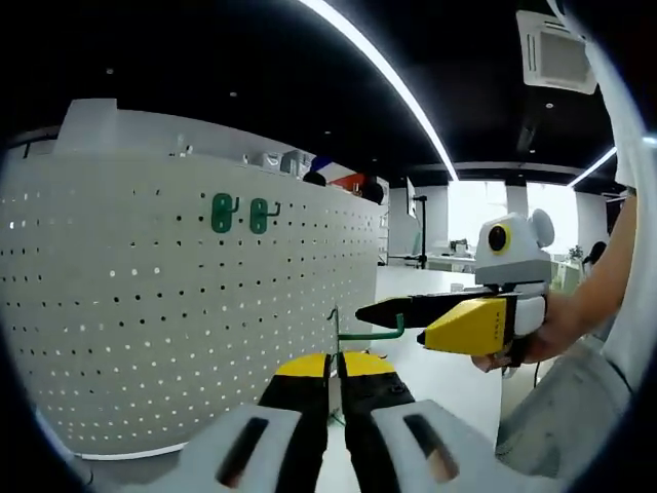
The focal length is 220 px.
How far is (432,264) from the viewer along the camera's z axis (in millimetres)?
3446

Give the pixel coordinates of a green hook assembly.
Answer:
(369, 336)

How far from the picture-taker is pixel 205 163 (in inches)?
7.70

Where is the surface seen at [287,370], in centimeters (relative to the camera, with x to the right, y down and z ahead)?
(-1.9, 5.2, 8.4)

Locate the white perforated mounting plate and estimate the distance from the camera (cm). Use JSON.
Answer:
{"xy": [155, 309], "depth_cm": 16.2}

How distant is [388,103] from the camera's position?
2.39m

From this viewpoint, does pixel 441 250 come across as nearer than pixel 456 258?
No

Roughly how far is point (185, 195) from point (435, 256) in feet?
12.58

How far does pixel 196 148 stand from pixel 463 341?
9.788 ft

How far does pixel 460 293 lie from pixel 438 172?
562.0 cm

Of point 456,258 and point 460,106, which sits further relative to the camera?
point 456,258

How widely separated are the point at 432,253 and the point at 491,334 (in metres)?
4.08

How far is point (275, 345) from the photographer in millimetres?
291

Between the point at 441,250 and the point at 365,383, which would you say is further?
the point at 441,250

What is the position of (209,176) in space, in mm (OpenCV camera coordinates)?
(-134, -83, 202)

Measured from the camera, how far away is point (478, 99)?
189.3 centimetres

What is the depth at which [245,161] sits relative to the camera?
2.23 m

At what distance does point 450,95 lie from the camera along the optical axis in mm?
2006

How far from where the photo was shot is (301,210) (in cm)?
31.4
